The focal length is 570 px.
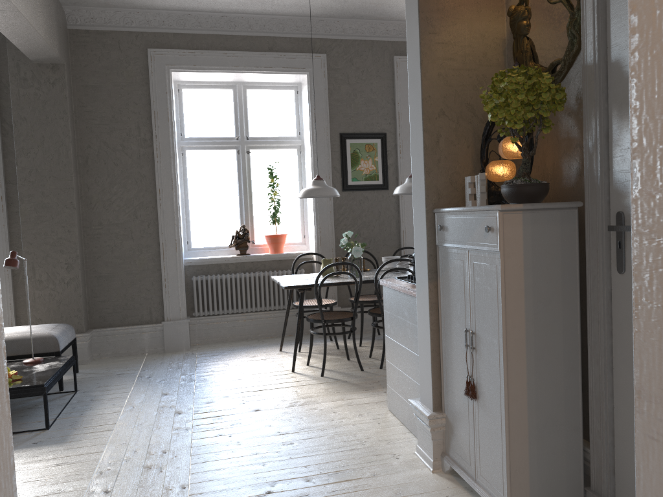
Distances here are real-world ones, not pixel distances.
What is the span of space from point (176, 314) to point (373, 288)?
2.07 meters

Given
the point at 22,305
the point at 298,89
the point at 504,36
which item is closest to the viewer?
the point at 504,36

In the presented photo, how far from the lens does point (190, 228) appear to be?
241 inches

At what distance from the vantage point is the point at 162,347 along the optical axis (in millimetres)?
5711

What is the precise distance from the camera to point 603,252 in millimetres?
2170

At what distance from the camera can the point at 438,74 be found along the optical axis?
2762mm

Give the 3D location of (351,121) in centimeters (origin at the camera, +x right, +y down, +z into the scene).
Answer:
(-5, -136, 612)

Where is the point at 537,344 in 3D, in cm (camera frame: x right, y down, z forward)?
(70, 37, 223)

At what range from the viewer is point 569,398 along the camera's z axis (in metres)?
2.28

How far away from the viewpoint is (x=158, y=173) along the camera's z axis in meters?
5.62

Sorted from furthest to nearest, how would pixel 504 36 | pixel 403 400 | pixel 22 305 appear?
pixel 22 305 → pixel 403 400 → pixel 504 36

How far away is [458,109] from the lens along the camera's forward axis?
2.80 meters

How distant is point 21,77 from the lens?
5124mm

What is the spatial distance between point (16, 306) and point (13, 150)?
1.45 metres

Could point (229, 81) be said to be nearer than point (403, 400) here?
No

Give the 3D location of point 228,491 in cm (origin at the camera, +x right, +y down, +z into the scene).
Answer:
(-60, 115, 271)

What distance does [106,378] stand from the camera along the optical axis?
4829 mm

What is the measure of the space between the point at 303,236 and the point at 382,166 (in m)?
1.18

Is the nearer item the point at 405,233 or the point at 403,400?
the point at 403,400

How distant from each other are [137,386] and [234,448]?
170 centimetres

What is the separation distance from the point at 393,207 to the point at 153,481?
405 cm

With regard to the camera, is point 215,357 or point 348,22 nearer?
point 215,357

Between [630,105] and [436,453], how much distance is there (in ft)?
7.44
